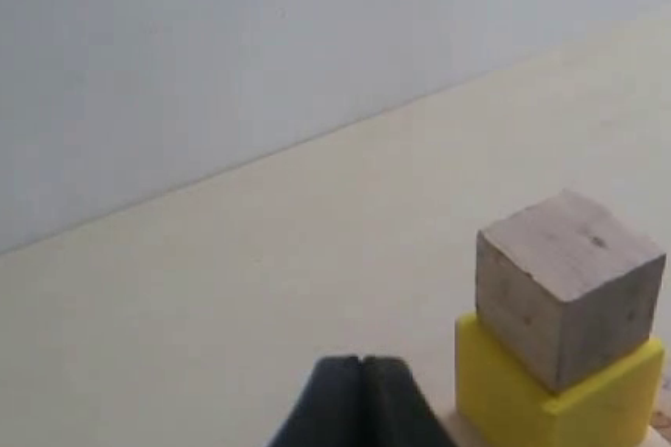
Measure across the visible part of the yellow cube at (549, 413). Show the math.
Physical size ≈ 8.3 cm
Opposite edges: (457, 400), (646, 427)
Size in pixels = √((646 - 457)² + (427 - 400)²) = 191 px
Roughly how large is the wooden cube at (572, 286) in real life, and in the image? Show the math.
Physical size ≈ 7.2 cm
Opposite edges: (506, 218), (632, 349)
Size in pixels = √((632 - 506)² + (349 - 218)²) = 182 px
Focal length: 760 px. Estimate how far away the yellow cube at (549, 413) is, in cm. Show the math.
Depth = focal length · physical size / size in pixels = 760 · 8.3 / 191 = 33.0 cm
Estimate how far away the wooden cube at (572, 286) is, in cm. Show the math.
Depth = focal length · physical size / size in pixels = 760 · 7.2 / 182 = 30.1 cm
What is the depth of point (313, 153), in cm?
71.1
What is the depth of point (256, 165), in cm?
70.3
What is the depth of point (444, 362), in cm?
49.9
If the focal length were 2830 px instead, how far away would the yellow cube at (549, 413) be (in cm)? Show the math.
Depth = focal length · physical size / size in pixels = 2830 · 8.3 / 191 = 123.0 cm
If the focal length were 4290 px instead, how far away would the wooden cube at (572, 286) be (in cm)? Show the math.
Depth = focal length · physical size / size in pixels = 4290 · 7.2 / 182 = 169.7 cm
